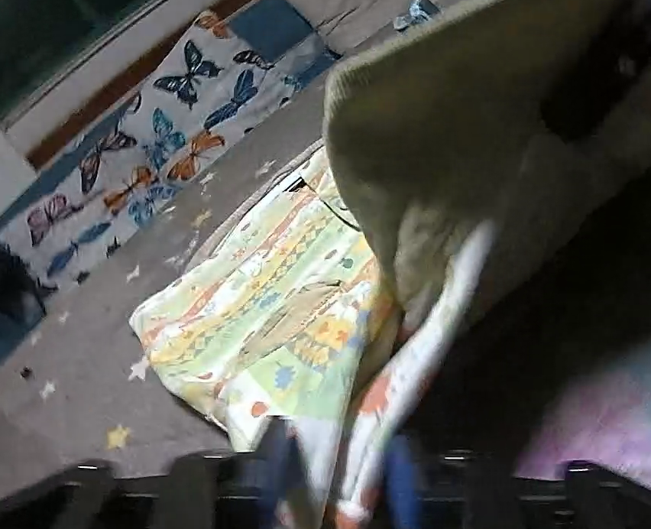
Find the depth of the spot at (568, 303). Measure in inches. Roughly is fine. 8 inches.
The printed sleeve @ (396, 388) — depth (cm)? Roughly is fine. 14 centimetres.
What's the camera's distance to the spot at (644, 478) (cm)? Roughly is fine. 14 centimetres.
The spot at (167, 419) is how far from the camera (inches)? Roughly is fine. 12 inches.
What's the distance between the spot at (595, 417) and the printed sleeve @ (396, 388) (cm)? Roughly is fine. 7 centimetres.
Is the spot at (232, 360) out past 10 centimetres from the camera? Yes.
